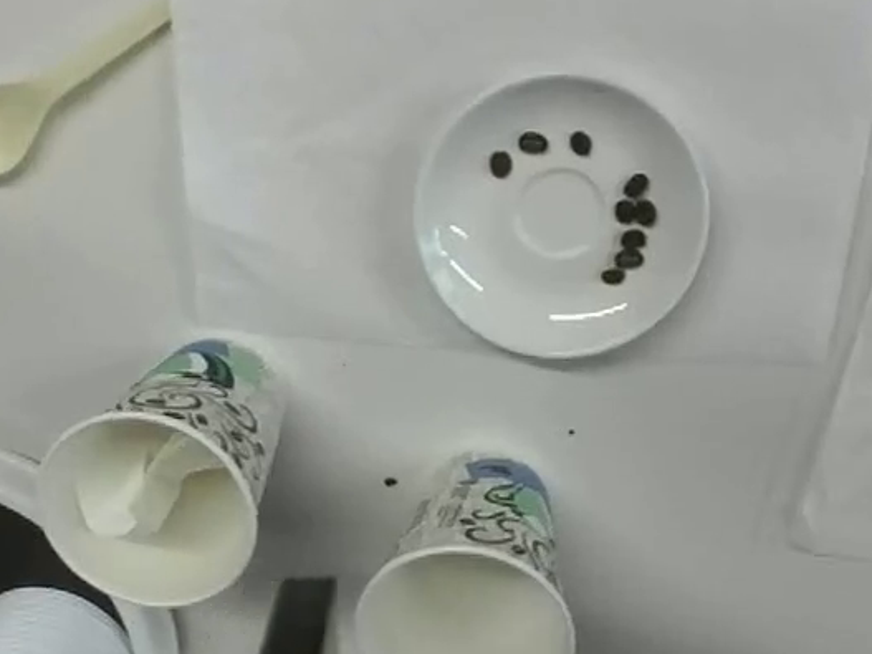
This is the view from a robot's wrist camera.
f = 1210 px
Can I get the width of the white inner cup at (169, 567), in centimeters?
Just about 8.7 cm.

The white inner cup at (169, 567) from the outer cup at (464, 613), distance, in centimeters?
Around 12.5 cm, point to point.

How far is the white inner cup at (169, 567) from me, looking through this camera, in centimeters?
It's roughly 50.8 cm from the lens.

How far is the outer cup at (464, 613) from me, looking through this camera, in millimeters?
I'd estimate 511 mm.

